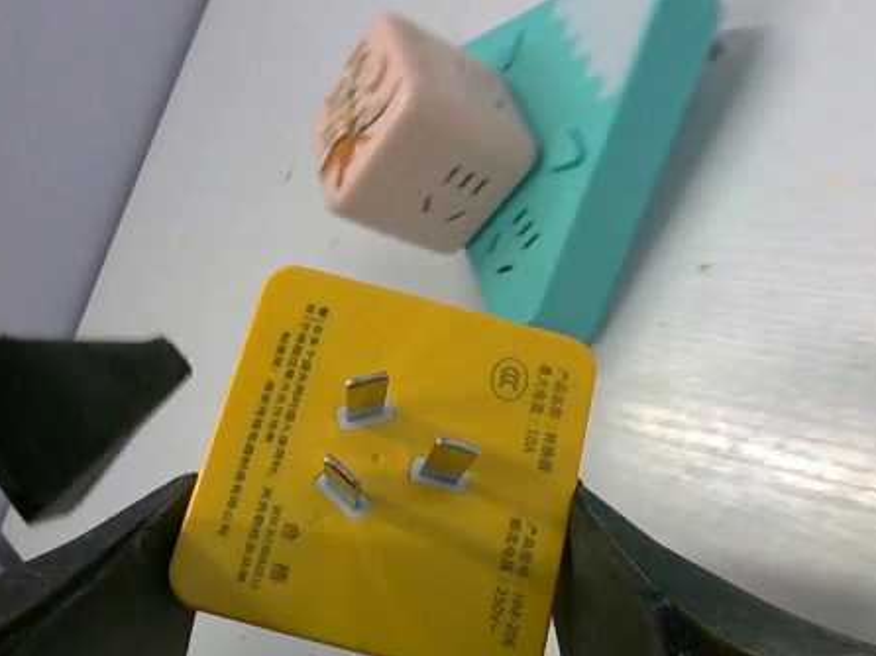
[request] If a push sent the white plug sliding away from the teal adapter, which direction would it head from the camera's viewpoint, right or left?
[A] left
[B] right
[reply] [A]
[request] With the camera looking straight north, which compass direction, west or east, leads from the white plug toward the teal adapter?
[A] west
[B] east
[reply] [B]
